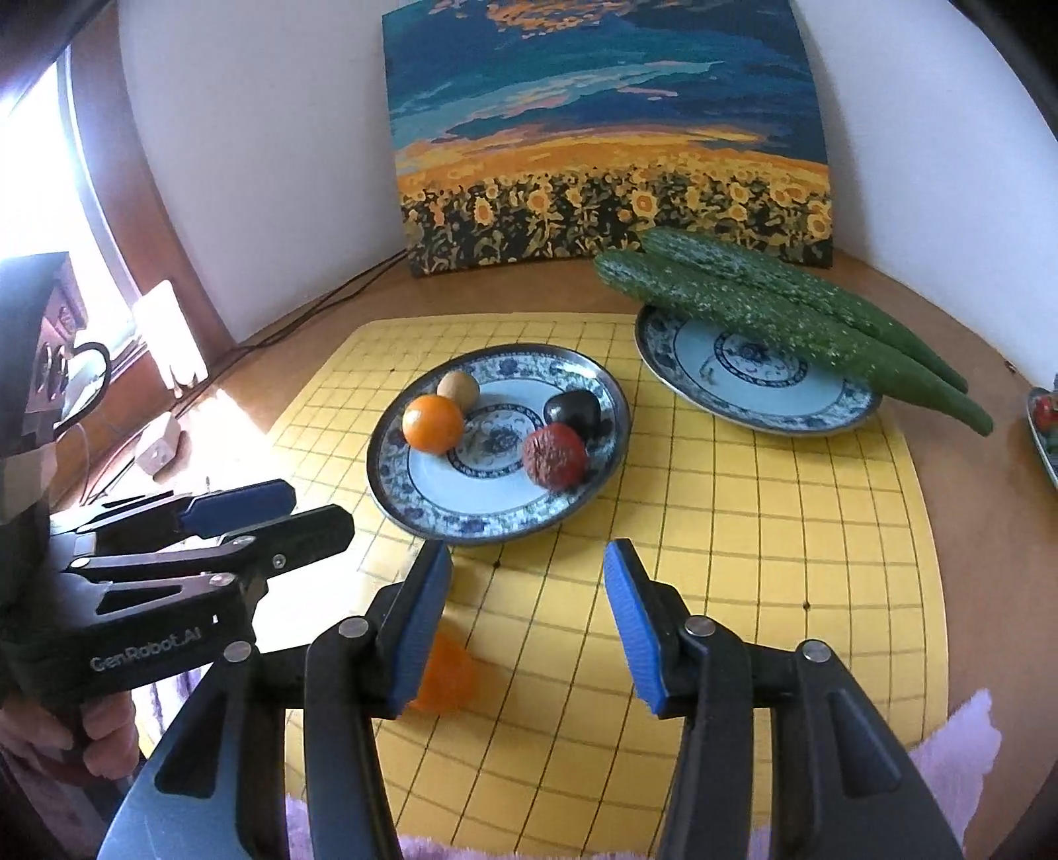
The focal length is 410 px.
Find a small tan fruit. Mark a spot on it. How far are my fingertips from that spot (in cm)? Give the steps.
Where the fingertips would meet: at (534, 556), depth ≈ 12.9 cm
Small tan fruit: at (457, 389), depth ≈ 23.3 cm
Ahead = object depth - fingertip depth = 23.3 - 12.9 = 10.4 cm
Right of the fingertips ≈ -4.3 cm
Down from the fingertips ≈ -6.9 cm
Total distance = √(ahead² + right² + down²) = √(10.4² + (-4.3)² + (-6.9)²) = 13.2 cm
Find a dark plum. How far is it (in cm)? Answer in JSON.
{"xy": [573, 411], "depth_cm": 20.3}
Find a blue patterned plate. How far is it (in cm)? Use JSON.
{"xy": [463, 516], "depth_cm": 19.5}
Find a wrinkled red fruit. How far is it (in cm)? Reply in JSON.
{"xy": [553, 457], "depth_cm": 17.9}
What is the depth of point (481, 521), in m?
0.19
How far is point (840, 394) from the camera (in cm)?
19.8
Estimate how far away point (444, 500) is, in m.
0.21
